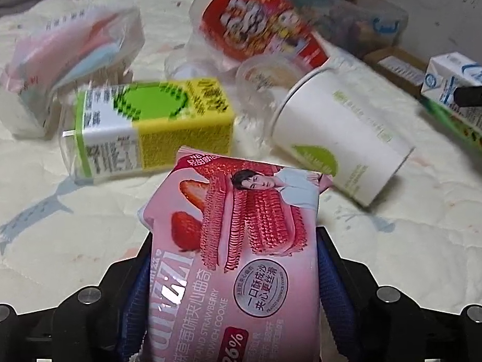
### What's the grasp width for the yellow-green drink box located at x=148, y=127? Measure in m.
0.065 metres.

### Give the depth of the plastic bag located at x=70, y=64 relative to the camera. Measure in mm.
206 millimetres.

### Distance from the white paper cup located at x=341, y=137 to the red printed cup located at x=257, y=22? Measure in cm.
12.4 centimetres.

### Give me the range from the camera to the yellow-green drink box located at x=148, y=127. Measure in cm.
19.0 centimetres.

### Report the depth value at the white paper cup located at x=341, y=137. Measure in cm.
19.6 centimetres.

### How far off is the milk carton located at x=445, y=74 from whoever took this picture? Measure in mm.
255 millimetres.

